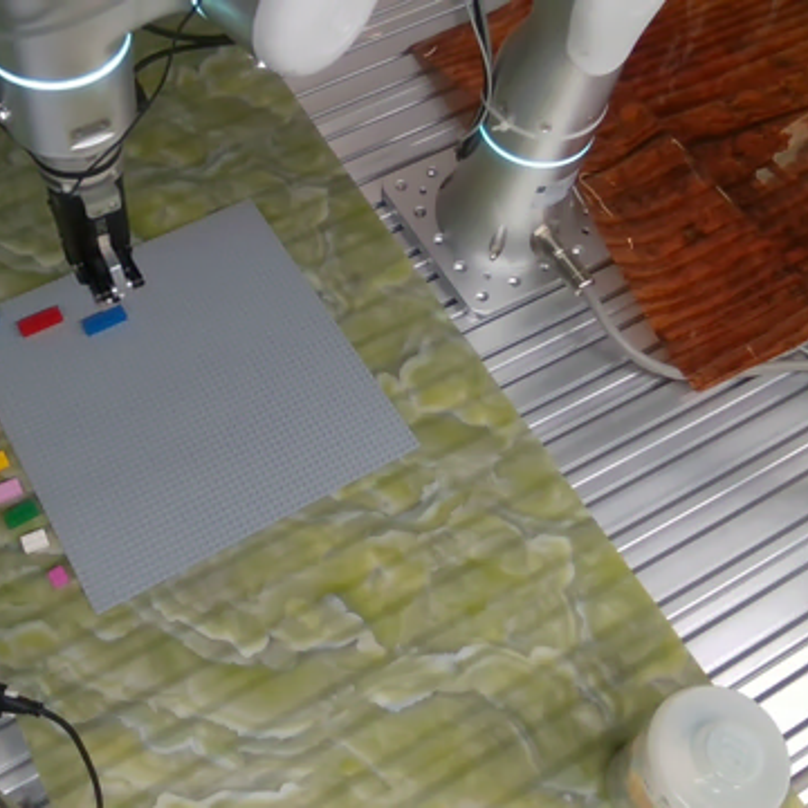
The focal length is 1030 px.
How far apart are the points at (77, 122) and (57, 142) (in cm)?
2.5
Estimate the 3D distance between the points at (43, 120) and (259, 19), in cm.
17.7
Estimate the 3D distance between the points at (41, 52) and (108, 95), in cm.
6.5
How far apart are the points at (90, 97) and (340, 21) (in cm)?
17.9
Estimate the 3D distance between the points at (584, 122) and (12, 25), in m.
0.62
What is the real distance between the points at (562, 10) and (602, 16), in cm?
3.7
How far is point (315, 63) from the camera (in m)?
0.66
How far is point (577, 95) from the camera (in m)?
0.99
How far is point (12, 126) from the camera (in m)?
0.74
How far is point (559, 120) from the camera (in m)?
1.02
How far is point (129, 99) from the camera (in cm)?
73.9
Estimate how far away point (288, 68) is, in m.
0.65
